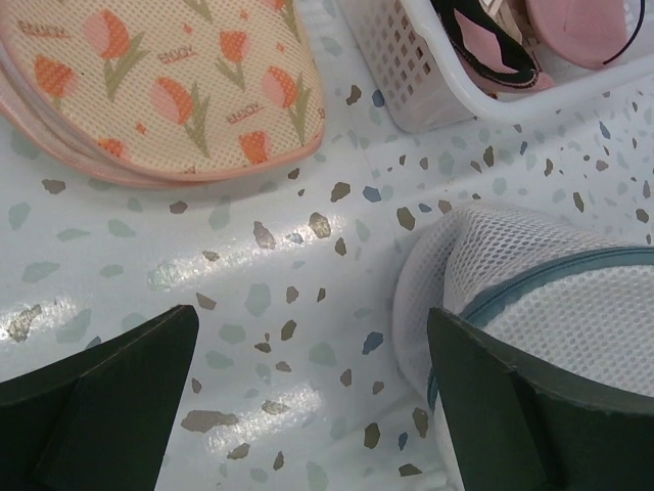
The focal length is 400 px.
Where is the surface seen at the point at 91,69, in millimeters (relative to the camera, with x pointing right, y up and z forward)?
(-125, 93, 204)

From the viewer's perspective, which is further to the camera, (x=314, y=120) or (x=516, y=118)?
(x=314, y=120)

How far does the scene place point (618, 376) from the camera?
18.1cm

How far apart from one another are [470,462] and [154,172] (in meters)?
0.188

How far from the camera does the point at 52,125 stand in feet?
0.621

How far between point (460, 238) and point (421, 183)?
104mm

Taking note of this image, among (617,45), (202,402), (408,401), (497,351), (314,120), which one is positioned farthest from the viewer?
(617,45)

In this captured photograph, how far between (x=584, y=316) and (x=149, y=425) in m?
0.176

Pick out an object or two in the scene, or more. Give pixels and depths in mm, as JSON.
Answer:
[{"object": "bag", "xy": [573, 316], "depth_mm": 175}]

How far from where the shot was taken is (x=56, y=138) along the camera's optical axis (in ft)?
0.629

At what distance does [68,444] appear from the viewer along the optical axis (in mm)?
75

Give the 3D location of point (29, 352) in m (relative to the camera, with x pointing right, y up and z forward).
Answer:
(-0.156, -0.053, 0.202)

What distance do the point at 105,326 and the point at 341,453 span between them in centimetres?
16.1

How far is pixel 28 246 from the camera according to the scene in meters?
0.209

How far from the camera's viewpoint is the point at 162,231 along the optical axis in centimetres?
23.6

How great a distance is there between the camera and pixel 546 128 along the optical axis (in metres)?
0.388

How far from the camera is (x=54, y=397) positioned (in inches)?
2.78

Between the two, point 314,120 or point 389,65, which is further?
point 389,65
